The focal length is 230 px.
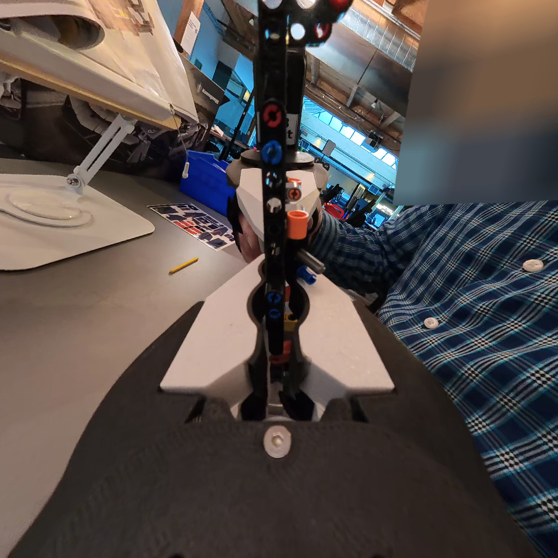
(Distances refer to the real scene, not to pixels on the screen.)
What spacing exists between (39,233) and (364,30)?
426.1cm

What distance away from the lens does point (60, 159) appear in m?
0.409

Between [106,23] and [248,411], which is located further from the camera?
[106,23]

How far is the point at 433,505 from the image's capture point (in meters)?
0.041

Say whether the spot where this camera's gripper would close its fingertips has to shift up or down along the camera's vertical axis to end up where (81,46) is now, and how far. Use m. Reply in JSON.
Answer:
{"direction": "up", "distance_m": 0.169}

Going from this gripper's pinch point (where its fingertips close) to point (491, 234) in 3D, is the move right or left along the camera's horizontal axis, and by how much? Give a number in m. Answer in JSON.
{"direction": "right", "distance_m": 0.198}

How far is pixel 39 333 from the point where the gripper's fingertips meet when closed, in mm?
195

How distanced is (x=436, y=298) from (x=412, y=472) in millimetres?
241

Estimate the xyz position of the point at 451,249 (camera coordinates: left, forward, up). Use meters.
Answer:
(-0.184, 0.251, 0.032)

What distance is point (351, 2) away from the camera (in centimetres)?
7.5

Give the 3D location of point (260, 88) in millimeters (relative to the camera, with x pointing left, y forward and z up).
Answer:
(6, 77, 63)

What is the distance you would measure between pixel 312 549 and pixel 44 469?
173 millimetres

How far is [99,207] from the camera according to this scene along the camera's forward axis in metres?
0.356

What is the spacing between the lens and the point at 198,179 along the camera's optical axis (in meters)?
0.598

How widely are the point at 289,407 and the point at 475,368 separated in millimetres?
125

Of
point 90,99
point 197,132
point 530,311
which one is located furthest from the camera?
point 197,132

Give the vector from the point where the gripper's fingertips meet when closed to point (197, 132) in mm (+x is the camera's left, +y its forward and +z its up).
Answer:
(215, 464, 369)

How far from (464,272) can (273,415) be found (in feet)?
0.723

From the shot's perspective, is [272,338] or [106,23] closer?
[272,338]

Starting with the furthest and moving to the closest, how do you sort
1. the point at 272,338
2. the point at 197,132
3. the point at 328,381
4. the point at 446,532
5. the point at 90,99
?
the point at 197,132, the point at 90,99, the point at 272,338, the point at 328,381, the point at 446,532

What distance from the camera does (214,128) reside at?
12.759 feet

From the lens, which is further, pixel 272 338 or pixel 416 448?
pixel 272 338

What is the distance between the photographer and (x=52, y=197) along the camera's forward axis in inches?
11.94

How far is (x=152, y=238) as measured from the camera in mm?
370

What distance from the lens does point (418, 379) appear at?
0.214ft

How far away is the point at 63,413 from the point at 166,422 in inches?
6.11

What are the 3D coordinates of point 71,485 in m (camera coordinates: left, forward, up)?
(0.041, 0.046, -0.041)
